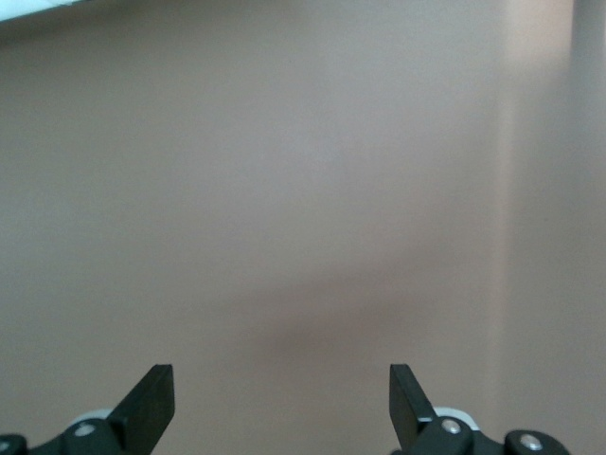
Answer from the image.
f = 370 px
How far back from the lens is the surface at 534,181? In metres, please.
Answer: Roughly 0.534 m.
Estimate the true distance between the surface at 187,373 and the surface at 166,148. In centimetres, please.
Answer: Looks like 34.4 cm.
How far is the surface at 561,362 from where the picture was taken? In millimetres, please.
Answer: 551 mm or so.
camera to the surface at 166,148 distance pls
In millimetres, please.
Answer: 544 mm, roughly.
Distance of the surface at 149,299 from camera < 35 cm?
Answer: No
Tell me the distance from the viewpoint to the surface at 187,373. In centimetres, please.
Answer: 56.6 cm or so.
